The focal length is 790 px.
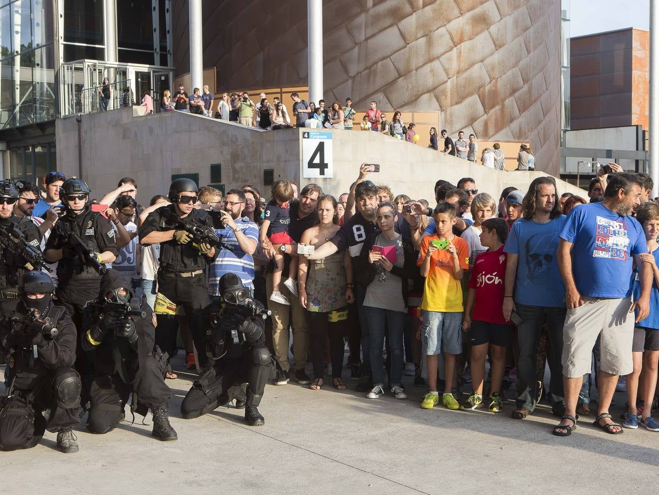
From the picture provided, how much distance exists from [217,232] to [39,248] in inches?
71.9

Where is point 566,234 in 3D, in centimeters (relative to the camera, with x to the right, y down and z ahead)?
(184, -10, 612)

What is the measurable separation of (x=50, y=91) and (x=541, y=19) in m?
19.8

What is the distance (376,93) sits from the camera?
2895 cm

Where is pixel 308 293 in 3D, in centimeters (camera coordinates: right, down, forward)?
(-21, 46, 786)

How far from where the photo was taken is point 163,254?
755cm

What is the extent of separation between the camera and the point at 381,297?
7.45 meters

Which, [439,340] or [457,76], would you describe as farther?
[457,76]

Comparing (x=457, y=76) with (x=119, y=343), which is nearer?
(x=119, y=343)

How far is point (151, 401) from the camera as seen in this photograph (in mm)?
5986

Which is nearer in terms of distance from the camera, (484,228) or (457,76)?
(484,228)

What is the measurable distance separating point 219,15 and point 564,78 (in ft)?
76.3

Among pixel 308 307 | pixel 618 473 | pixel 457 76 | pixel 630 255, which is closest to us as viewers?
pixel 618 473

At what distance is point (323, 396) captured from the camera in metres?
7.44

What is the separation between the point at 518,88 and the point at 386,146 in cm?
1325

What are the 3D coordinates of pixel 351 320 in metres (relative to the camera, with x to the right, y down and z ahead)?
(0.22, 0.73, 7.98)

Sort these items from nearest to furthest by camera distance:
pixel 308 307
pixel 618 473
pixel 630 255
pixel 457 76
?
pixel 618 473, pixel 630 255, pixel 308 307, pixel 457 76

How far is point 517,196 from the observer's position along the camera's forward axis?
7485 mm

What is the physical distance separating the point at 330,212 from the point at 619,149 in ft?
137

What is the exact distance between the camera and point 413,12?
1118 inches

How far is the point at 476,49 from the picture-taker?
29622mm

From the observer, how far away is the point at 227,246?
7339 mm

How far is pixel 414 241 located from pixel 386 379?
1.49m
